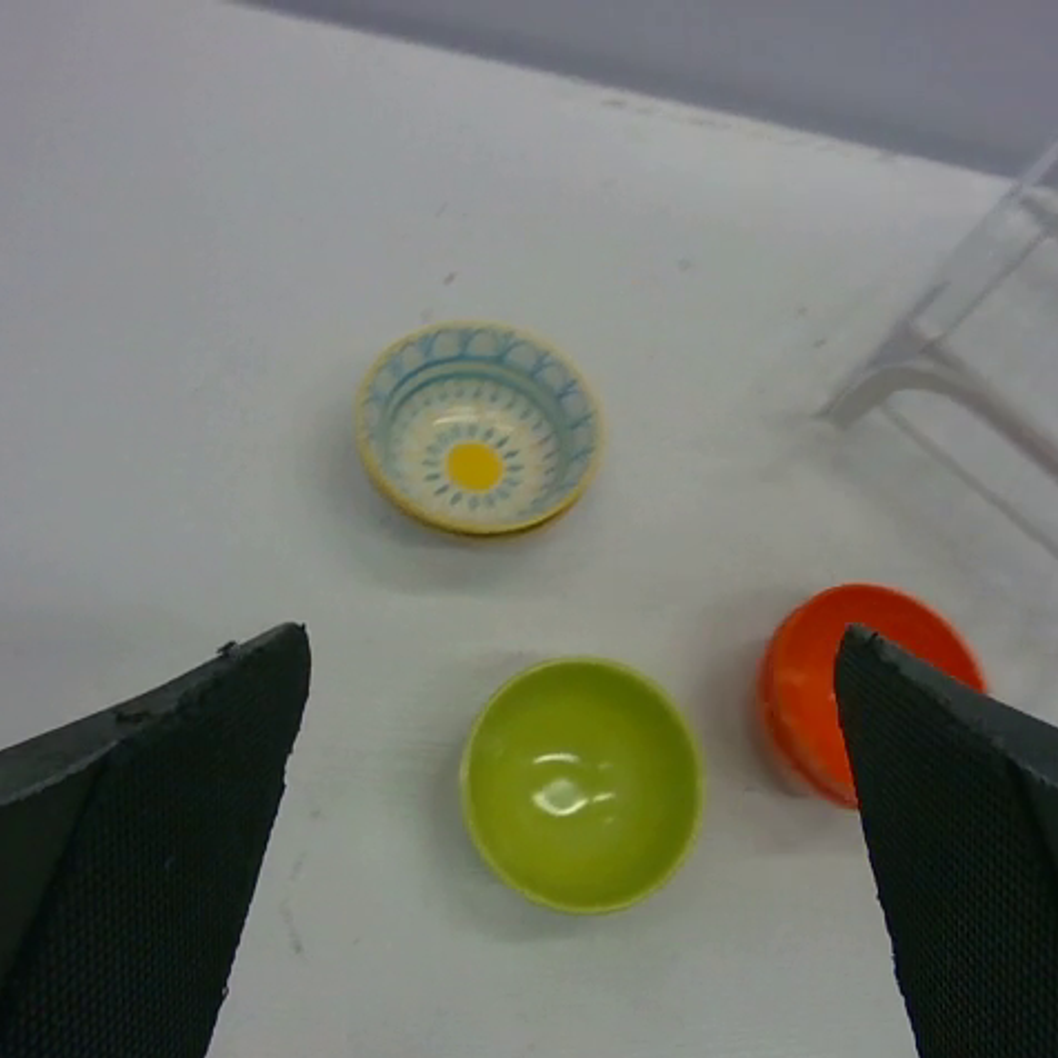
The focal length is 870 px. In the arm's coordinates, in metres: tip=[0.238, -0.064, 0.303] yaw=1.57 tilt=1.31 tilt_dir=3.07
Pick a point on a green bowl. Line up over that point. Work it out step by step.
Green bowl: pixel (579, 783)
Going straight down, the gripper lands at: (427, 866)
Offset right in the image ≈ 0.068 m
Offset up in the image ≈ 0.038 m
Image right, in the arm's axes = (cos(yaw), sin(yaw)) = (cos(1.57), sin(1.57)) = (0.001, 1.000)
Image up, in the arm's axes = (-sin(yaw), cos(yaw)) = (-1.000, 0.001)
Move = offset right × image right + offset up × image up = 0.068 × (0.001, 1.000) + 0.038 × (-1.000, 0.001) = (-0.038, 0.068) m
New position = tip + move = (0.238, -0.064) + (-0.038, 0.068) = (0.200, 0.004) m
Distance to move = √((-0.038)² + 0.068²) = 0.078 m
Lined up to begin with (within 0.02 m)? 0.078 ≥ 0.02, so no
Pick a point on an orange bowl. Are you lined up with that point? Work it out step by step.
Orange bowl: pixel (807, 692)
Going straight down, the gripper lands at: (427, 866)
Offset right in the image ≈ 0.192 m
Offset up in the image ≈ 0.091 m
Image right, in the arm's axes = (cos(yaw), sin(yaw)) = (cos(1.57), sin(1.57)) = (0.001, 1.000)
Image up, in the arm's axes = (-sin(yaw), cos(yaw)) = (-1.000, 0.001)
Move = offset right × image right + offset up × image up = 0.192 × (0.001, 1.000) + 0.091 × (-1.000, 0.001) = (-0.091, 0.192) m
New position = tip + move = (0.238, -0.064) + (-0.091, 0.192) = (0.147, 0.128) m
Distance to move = √((-0.091)² + 0.192²) = 0.212 m
Lined up (within 0.02 m)? 0.212 ≥ 0.02, so no
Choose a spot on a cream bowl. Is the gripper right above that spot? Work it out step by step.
Cream bowl: pixel (478, 430)
Going straight down, the gripper lands at: (427, 866)
Offset right in the image ≈ 0.006 m
Offset up in the image ≈ 0.224 m
Image right, in the arm's axes = (cos(yaw), sin(yaw)) = (cos(1.57), sin(1.57)) = (0.001, 1.000)
Image up, in the arm's axes = (-sin(yaw), cos(yaw)) = (-1.000, 0.001)
Move = offset right × image right + offset up × image up = 0.006 × (0.001, 1.000) + 0.224 × (-1.000, 0.001) = (-0.224, 0.006) m
New position = tip + move = (0.238, -0.064) + (-0.224, 0.006) = (0.014, -0.058) m
Distance to move = √((-0.224)² + 0.006²) = 0.224 m
Lined up (within 0.02 m)? 0.224 ≥ 0.02, so no
